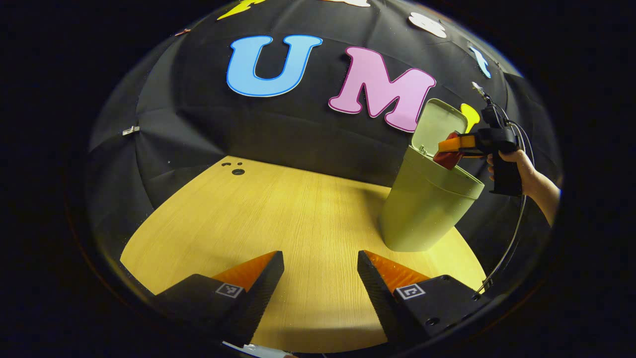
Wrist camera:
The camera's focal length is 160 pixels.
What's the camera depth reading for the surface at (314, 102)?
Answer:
19.0 in
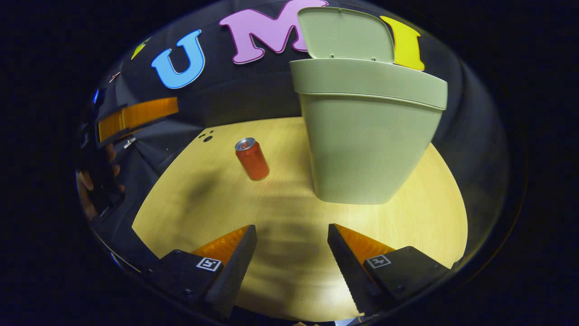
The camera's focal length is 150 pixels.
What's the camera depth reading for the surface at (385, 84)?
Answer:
3.6 in
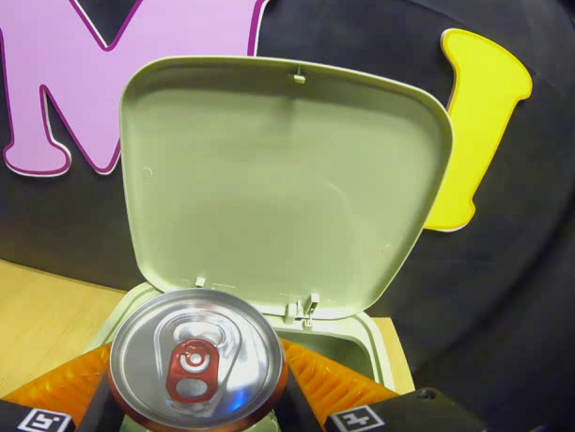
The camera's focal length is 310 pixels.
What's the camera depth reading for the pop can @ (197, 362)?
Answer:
3.0 in
